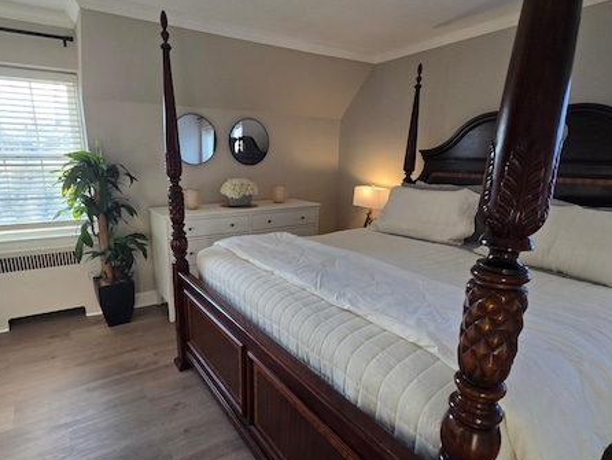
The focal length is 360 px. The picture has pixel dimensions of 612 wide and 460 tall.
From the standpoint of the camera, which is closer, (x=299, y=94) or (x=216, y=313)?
(x=216, y=313)

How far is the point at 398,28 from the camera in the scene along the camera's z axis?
3063 mm

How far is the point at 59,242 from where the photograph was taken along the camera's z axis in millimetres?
2807

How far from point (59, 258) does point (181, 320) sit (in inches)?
57.2

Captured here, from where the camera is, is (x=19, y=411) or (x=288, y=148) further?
(x=288, y=148)

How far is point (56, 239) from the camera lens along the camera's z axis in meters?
2.79

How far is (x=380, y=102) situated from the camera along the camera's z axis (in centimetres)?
388

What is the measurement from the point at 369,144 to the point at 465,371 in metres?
3.56

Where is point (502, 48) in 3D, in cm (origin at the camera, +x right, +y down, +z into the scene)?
(146, -134, 297)

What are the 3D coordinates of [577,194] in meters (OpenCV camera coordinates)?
(1.74, -0.21, 2.52)

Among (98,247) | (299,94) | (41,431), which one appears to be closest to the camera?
(41,431)

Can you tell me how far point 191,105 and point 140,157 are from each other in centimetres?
67

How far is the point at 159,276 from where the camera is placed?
10.7ft

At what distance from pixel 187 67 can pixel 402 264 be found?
2370mm

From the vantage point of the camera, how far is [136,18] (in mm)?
2585

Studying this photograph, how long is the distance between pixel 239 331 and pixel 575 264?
5.77ft

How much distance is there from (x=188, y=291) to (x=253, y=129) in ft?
6.92

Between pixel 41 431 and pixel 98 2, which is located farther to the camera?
pixel 98 2

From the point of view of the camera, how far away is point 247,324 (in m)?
1.59

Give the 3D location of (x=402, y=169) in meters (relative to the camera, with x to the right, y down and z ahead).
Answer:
(0.93, -0.58, 3.72)

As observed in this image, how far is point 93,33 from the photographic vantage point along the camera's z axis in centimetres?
252

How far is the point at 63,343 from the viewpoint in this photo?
2.54m

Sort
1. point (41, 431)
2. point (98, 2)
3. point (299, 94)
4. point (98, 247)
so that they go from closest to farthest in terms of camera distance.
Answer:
1. point (41, 431)
2. point (98, 2)
3. point (98, 247)
4. point (299, 94)
